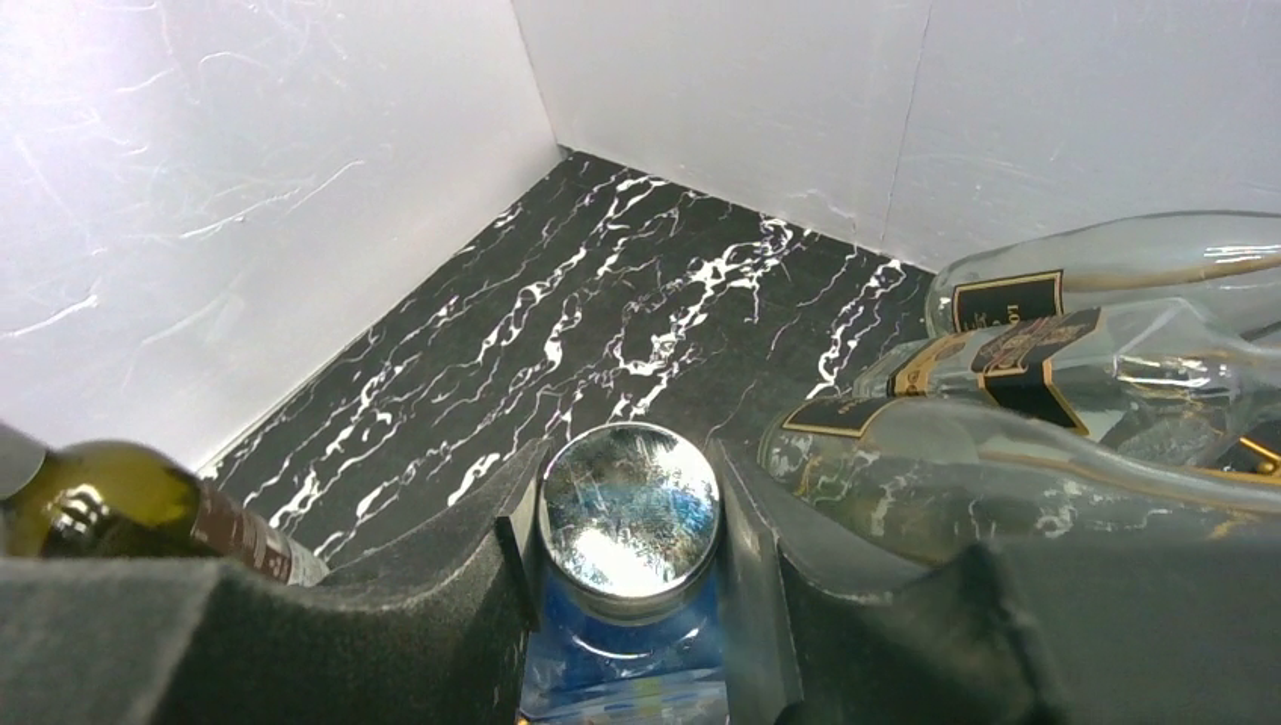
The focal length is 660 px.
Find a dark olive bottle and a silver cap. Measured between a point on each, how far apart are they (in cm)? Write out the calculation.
Dark olive bottle: at (100, 499), depth ≈ 28.5 cm
Silver cap: at (629, 497), depth ≈ 12.4 cm
Gap across the image ≈ 23.8 cm
Depth gap = 28.5 − 12.4 = 16.1 cm
Distance = √(gap across the image² + depth gap²) = √(23.8² + 16.1²) = 28.7 cm
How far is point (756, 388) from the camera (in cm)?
50.6
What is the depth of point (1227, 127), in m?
0.361
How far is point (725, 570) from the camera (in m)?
0.110
